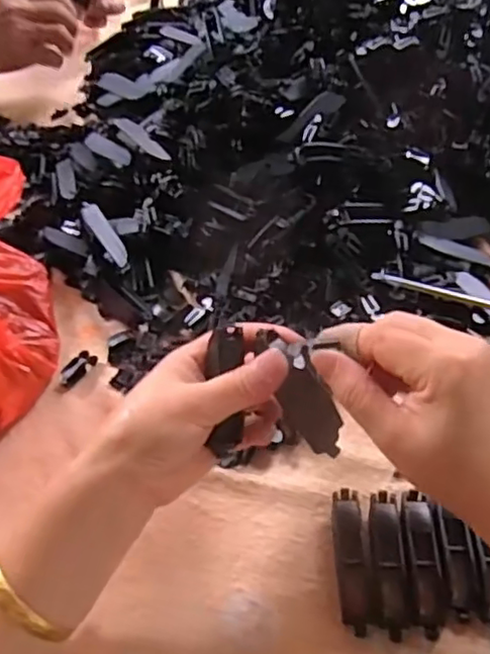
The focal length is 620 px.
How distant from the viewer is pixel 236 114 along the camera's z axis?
0.514 meters

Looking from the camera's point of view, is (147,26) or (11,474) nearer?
(11,474)

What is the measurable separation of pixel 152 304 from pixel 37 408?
4.54 inches

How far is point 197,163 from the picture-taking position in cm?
52.7

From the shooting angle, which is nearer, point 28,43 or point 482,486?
point 482,486

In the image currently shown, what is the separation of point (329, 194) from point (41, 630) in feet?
1.127

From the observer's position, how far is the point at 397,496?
376 mm

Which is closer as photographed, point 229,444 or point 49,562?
point 49,562

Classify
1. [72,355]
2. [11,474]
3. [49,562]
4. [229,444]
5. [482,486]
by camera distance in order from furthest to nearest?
[72,355], [11,474], [229,444], [49,562], [482,486]

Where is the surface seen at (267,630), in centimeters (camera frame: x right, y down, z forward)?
(1.2, 16.3, 34.5)

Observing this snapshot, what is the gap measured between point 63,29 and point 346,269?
0.453 m

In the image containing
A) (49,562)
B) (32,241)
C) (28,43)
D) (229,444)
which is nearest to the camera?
(49,562)

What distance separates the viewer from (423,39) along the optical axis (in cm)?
50.9

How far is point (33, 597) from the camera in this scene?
0.998ft

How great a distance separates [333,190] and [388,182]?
4.6cm

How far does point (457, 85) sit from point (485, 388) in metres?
0.322

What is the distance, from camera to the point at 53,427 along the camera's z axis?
0.444 m

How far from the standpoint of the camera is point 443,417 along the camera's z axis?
0.902 ft

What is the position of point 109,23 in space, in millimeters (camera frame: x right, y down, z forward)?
(-183, -409, 823)

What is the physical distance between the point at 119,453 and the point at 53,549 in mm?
54

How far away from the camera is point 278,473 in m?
0.402

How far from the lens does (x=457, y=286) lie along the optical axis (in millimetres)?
462

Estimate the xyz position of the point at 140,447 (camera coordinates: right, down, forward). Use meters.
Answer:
(-0.050, 0.058, 0.305)
